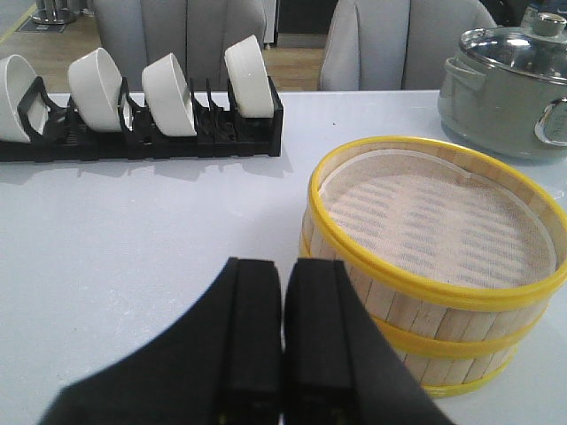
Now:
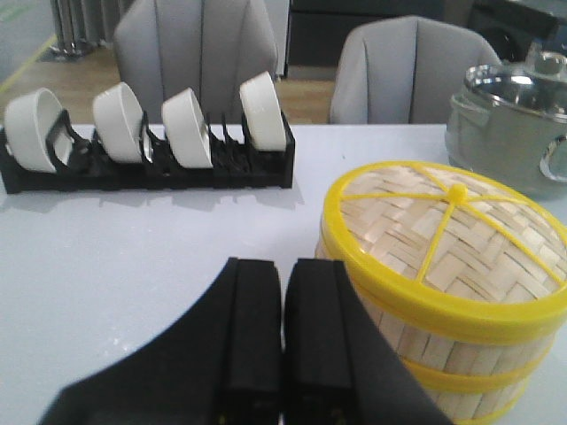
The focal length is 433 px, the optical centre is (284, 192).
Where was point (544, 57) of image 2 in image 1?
[542, 18]
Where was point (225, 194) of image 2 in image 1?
[210, 163]
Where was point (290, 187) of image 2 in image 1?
[278, 155]
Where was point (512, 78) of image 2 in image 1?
[508, 41]
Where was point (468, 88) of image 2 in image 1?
[463, 51]
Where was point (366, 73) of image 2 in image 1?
[357, 37]
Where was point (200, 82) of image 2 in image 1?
[186, 50]
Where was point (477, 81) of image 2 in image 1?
[473, 44]
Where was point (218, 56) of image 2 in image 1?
[203, 21]
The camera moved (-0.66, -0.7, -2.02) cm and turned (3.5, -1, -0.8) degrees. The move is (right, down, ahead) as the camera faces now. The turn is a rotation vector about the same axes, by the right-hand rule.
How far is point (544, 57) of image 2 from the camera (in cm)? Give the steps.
In image 1: (542, 18)
Lens distortion: small
Corrected for the turn = (542, 18) rotated by (-3.5, 1, 0.8) degrees = (549, 50)
Parallax in y = 50 − 57 = -7 px, too small to triangulate
Depth ≈ 68.9 cm
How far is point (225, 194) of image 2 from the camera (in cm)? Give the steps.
In image 1: (210, 163)
Lens distortion: small
Corrected for the turn = (210, 163) rotated by (-3.5, 1, 0.8) degrees = (218, 189)
Parallax in x = 218 − 225 = -7 px, too small to triangulate
Depth ≈ 64.9 cm
